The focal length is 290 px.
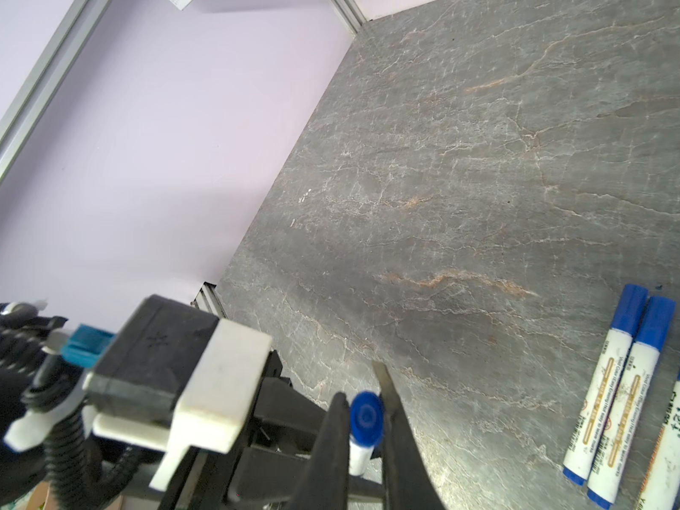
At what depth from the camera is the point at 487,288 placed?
0.276m

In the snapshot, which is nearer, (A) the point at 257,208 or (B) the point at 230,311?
(B) the point at 230,311

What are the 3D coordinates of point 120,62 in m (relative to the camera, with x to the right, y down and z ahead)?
(-0.383, -0.317, 0.527)

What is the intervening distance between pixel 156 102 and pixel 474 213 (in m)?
0.607

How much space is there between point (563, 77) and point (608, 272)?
21.5 cm

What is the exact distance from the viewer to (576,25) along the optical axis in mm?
301

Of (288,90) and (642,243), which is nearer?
(642,243)

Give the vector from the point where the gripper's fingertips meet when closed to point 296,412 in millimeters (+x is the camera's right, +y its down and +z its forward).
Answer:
(-30, 33, 66)

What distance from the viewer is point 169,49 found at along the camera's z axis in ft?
1.807

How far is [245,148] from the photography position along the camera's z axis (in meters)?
0.665

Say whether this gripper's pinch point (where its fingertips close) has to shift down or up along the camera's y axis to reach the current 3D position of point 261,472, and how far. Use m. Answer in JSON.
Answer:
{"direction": "down", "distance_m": 0.049}

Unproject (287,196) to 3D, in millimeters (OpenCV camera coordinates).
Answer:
(-110, -118, 622)

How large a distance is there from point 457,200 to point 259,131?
1.665 feet

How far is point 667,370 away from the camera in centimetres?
17.9

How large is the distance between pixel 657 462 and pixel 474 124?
33.9cm

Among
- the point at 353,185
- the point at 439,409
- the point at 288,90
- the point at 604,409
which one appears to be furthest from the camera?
the point at 288,90

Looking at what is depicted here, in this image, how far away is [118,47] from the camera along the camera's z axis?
51.9 centimetres

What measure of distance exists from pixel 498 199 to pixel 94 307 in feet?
2.563

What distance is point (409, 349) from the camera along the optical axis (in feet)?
1.026

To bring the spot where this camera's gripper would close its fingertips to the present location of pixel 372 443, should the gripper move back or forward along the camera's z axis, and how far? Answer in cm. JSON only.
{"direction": "back", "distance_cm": 2.0}

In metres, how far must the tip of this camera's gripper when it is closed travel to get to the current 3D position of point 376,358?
0.254

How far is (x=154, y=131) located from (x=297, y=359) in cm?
49.9

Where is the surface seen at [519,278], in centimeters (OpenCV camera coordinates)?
(17.1, 2.0, 25.9)

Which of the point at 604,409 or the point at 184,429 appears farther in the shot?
the point at 604,409

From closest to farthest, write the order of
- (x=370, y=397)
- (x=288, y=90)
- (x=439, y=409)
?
(x=370, y=397) < (x=439, y=409) < (x=288, y=90)

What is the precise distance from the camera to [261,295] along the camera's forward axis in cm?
55.5

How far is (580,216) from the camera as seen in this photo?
24.0 cm
